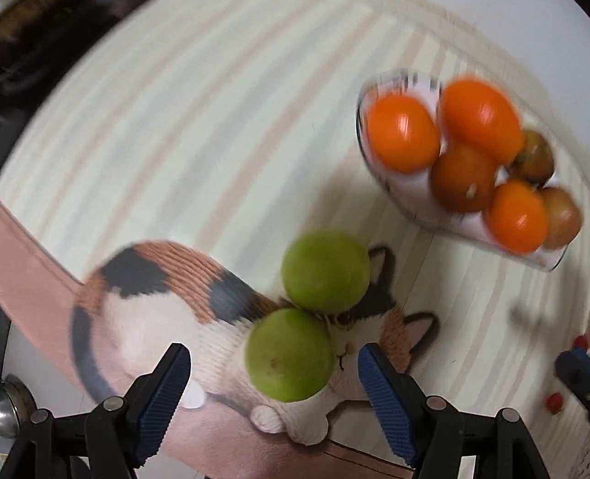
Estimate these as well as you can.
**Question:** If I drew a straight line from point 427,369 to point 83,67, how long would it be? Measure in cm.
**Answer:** About 50.5 cm, straight-line.

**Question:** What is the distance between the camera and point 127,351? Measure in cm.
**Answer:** Close to 17.5 cm.

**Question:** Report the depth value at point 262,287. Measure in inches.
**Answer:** Approximately 7.7 in.

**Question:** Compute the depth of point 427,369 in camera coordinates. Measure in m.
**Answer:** Around 0.190 m.

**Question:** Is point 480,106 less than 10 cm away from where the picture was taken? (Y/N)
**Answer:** N.

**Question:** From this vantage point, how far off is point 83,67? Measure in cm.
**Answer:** 23.3 cm, roughly.

